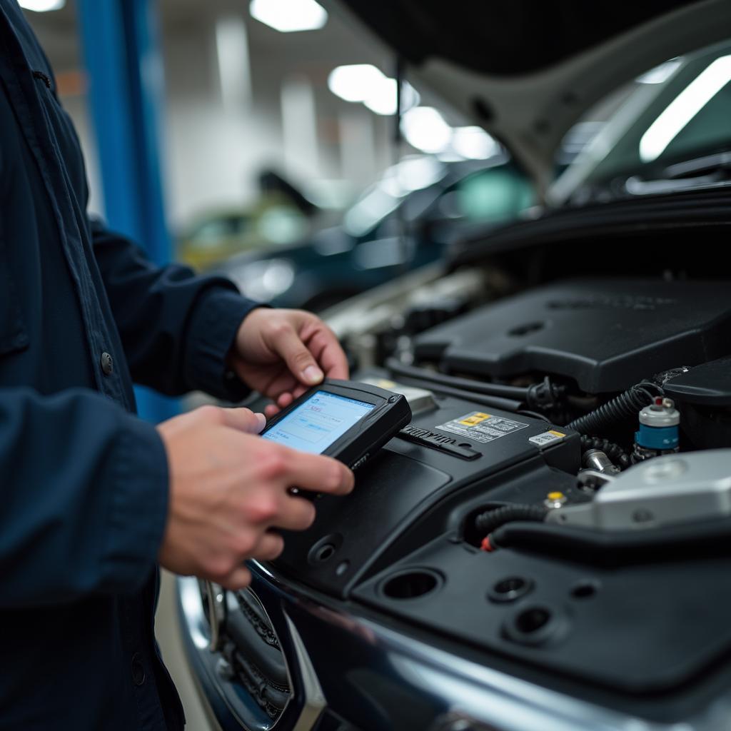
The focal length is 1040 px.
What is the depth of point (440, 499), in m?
1.088
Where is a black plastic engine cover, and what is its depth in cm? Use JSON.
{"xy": [425, 489], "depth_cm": 110.2}
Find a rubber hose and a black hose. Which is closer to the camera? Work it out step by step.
Rubber hose: pixel (616, 409), depth ≈ 123.0 cm
Black hose: pixel (456, 381), depth ≈ 144.5 cm
Compare the depths: 123.0 < 144.5
Closer to the camera: rubber hose
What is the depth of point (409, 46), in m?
2.011
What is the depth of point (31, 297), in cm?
111.2
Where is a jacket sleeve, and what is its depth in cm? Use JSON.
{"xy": [170, 320], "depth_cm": 149.0}
